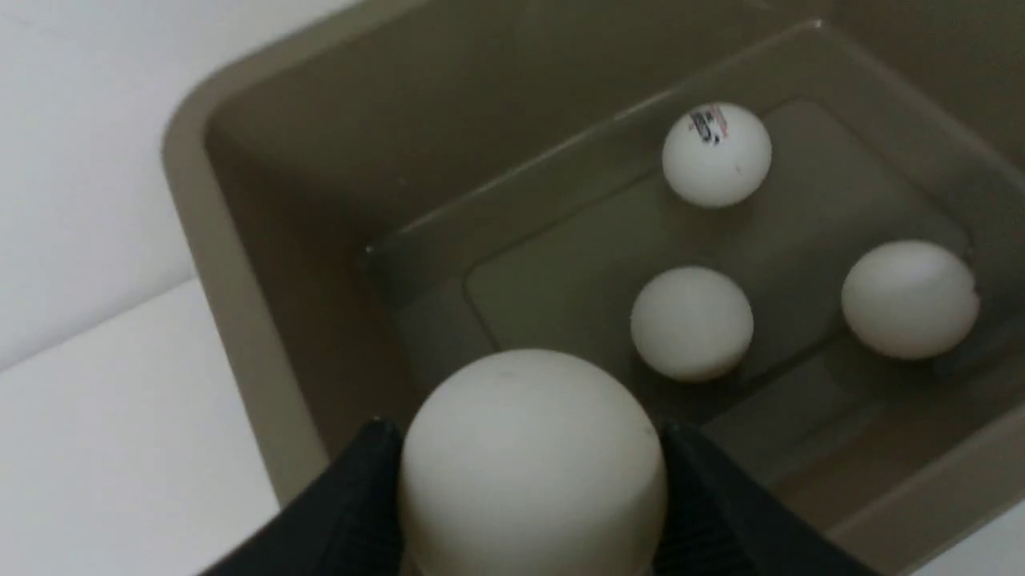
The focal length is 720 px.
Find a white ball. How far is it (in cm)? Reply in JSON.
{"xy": [532, 477], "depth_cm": 9.3}
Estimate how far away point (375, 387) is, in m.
0.23
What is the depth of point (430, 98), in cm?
25.4
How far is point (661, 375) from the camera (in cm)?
25.7
